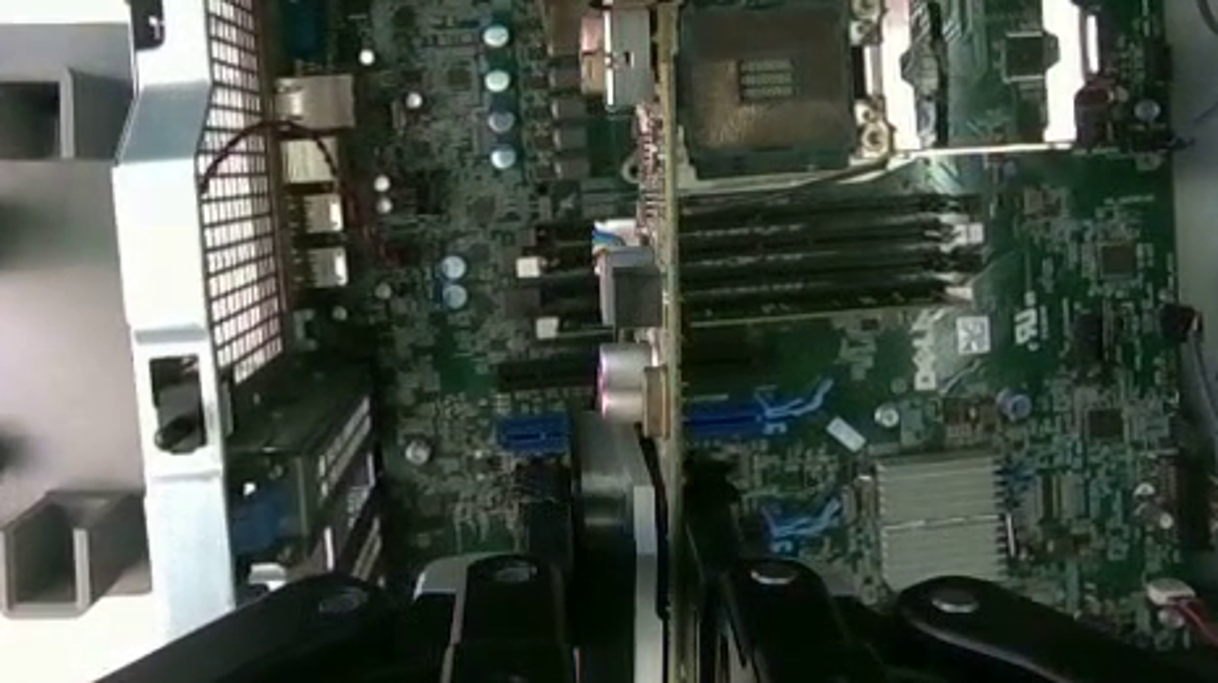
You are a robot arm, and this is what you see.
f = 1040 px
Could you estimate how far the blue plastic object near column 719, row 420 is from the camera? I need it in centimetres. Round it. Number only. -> 36
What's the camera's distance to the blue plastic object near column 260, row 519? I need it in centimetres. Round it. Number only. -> 24
